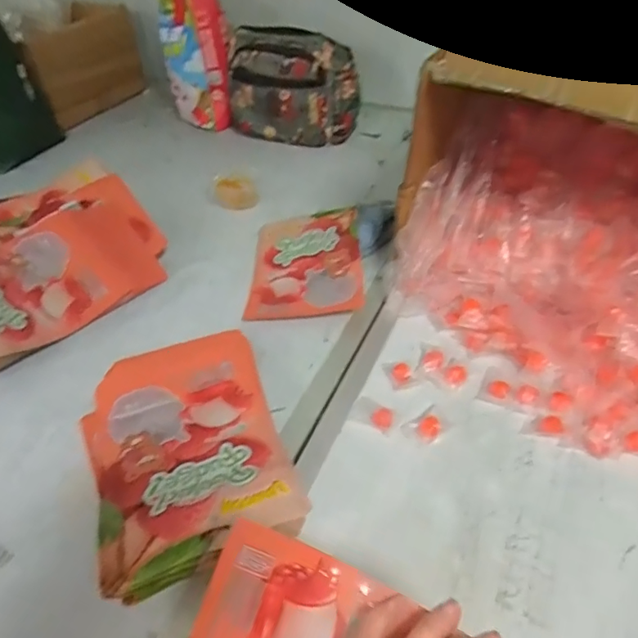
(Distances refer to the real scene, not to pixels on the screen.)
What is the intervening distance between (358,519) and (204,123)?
0.940 meters

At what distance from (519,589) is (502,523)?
0.055 m

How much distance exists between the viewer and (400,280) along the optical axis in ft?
2.063

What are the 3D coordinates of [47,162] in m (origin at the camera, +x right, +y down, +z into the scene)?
(-0.594, -0.343, 1.092)

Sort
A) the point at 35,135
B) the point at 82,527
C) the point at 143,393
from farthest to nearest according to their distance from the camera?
1. the point at 35,135
2. the point at 143,393
3. the point at 82,527

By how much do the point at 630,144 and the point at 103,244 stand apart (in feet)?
2.255

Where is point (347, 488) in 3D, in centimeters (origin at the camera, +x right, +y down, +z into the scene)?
(2.7, 16.3, 47.9)

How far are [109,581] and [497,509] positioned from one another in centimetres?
33.1

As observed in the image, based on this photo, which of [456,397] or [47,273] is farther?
[47,273]

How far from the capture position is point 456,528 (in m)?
0.447

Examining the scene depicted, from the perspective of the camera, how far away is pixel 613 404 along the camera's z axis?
0.499 meters

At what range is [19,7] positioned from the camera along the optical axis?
45.02 inches

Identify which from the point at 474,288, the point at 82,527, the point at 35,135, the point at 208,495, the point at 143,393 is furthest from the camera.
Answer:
the point at 35,135

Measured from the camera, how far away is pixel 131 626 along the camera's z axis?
40.4 cm

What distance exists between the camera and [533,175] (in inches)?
23.57

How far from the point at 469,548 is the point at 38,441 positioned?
45.5cm

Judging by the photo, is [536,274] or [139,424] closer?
[139,424]

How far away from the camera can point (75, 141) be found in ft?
3.790

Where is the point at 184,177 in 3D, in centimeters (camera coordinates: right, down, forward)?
(-35.9, -37.6, 133.0)

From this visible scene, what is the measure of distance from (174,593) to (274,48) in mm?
930

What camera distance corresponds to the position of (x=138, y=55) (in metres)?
1.249

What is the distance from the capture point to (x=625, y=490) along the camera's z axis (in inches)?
18.13
